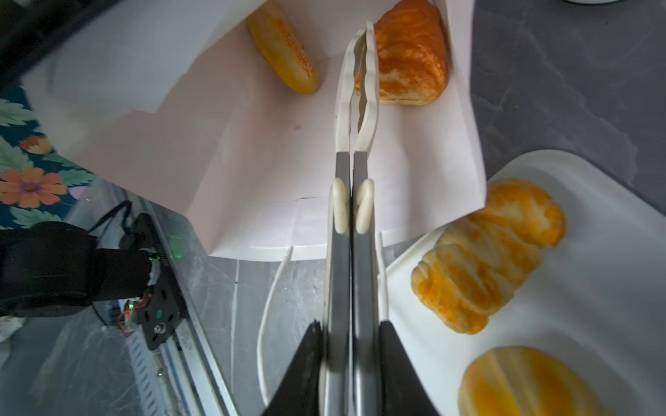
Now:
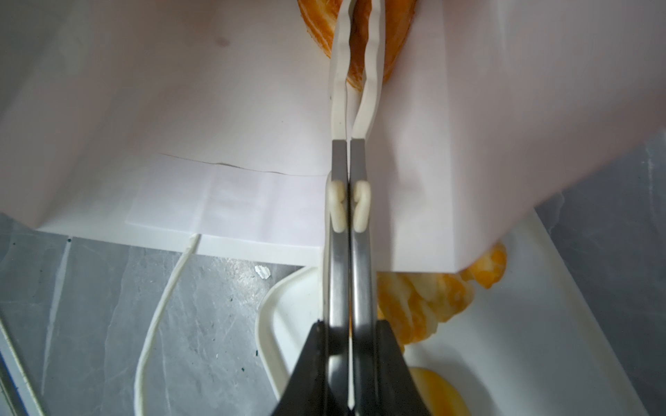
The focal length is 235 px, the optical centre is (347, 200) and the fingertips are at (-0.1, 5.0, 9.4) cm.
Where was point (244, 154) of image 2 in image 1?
[315, 188]
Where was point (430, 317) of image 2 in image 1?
[501, 281]
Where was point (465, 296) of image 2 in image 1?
[529, 255]
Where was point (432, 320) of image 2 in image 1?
[504, 284]
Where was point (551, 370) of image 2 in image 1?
out of view
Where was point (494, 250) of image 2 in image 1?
[545, 207]
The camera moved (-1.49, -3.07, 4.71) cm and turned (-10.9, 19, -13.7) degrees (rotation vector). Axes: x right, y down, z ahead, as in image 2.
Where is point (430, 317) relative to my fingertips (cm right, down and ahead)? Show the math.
Same point in image 1: (501, 281)
Lens distortion: small
With the camera's turn undone = (501, 281) rotated by (10.9, -19, 13.7) degrees = (389, 246)
Shift in y = 246 - 317 = -71 px
Pixels from centre = 246 - 200 = 46 px
Depth = (focal length · move down - pixels from centre · move ahead) / shift = (235 · (-3.07) - 46 · 4.71) / (-71) = (-721.45 - 216.66) / (-71) = -938.11 / (-71) = 13.2 cm
Right of the camera ≈ 4.6 cm
Down from the camera ≈ 6.2 cm
Offset = (right, down, depth) - fingertips = (4.6, 6.2, 13.2) - (-0.1, 5.0, 9.4) = (4.7, 1.2, 3.8) cm
Between the fingers? no
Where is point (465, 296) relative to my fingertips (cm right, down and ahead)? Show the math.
Same point in image 1: (529, 255)
Lens distortion: small
With the camera's turn undone = (529, 255) rotated by (10.9, -19, 13.7) degrees = (414, 230)
Shift in y = 230 - 296 = -66 px
Pixels from centre = 230 - 200 = 30 px
Depth = (focal length · move down - pixels from centre · move ahead) / shift = (235 · (-3.07) - 30 · 4.71) / (-66) = (-721.45 - 141.3) / (-66) = -862.75 / (-66) = 13.1 cm
Right of the camera ≈ 6.5 cm
Down from the camera ≈ 5.0 cm
Offset = (right, down, depth) - fingertips = (6.5, 5.0, 13.1) - (-0.1, 5.0, 9.4) = (6.6, 0.0, 3.7) cm
Between the fingers? no
